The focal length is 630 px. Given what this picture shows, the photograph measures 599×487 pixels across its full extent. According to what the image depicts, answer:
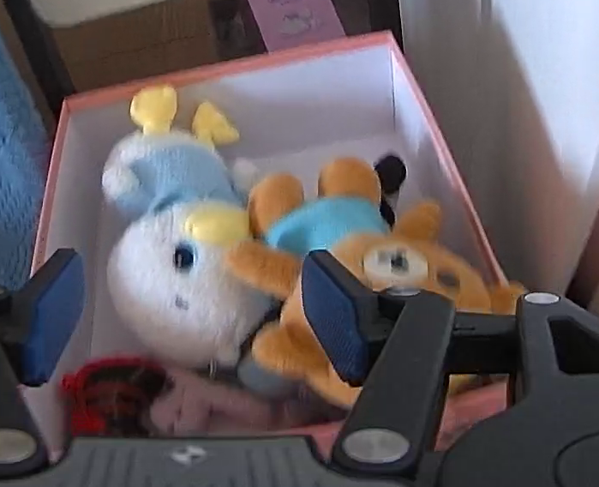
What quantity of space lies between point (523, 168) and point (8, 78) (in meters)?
0.438

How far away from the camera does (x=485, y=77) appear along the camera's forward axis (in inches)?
25.05

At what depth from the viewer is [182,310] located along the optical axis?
39.8 centimetres

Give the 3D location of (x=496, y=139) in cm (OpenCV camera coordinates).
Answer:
(20.3, -9.9, 62.6)

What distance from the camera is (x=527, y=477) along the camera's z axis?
59 millimetres

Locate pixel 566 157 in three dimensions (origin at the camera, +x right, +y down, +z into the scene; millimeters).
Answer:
(190, -53, 422)

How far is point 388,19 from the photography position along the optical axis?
21.00 inches

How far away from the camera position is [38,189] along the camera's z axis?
0.504 meters

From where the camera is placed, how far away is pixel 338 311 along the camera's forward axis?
11.4 centimetres

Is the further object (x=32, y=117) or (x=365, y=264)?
(x=32, y=117)

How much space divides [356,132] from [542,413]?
527 millimetres

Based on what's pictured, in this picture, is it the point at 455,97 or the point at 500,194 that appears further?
the point at 455,97

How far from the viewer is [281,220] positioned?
406 mm

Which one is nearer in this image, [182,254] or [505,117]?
[182,254]

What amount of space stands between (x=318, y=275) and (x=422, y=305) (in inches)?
1.24

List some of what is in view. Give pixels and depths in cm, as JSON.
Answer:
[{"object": "pink carton", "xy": [291, 9], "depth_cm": 111.0}]

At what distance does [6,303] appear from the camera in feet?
0.319

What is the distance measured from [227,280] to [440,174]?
0.533 feet
